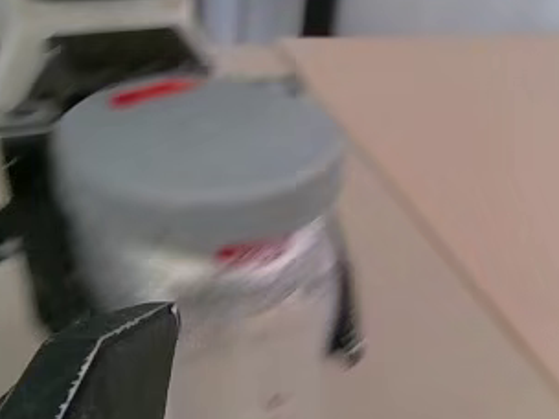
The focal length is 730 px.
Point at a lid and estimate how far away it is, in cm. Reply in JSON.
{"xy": [217, 162], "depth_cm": 12.5}
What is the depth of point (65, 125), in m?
0.134
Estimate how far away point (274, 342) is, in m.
0.137
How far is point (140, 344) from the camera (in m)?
0.086
